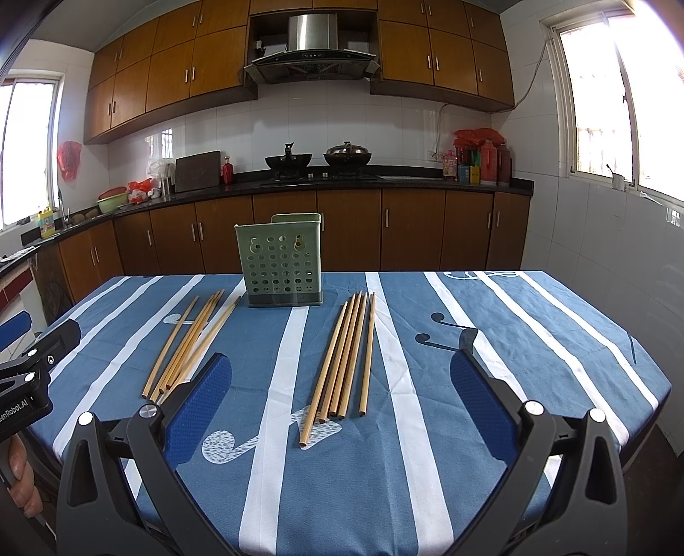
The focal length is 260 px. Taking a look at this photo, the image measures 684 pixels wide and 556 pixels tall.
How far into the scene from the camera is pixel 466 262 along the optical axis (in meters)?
1.71

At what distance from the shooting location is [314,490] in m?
0.16

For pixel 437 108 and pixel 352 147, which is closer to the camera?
pixel 352 147

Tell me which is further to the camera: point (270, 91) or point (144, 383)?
point (270, 91)

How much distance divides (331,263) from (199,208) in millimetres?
903

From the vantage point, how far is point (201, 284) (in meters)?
0.52

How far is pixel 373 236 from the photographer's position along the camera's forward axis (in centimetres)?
159.7

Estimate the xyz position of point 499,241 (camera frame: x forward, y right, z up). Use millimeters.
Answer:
(1654, 1146, 267)

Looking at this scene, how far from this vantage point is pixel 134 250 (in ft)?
4.83

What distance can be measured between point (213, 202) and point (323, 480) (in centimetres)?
158.6

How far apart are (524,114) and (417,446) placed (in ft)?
7.44

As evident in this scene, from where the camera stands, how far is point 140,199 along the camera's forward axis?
1.67m

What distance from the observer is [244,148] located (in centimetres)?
181.4

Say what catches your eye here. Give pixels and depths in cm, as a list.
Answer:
- green perforated holder (279, 261): 40.8 cm

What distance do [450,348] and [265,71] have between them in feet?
6.41

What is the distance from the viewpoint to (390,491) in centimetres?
15.9

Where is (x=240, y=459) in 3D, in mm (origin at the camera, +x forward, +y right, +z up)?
(182, -90, -162)
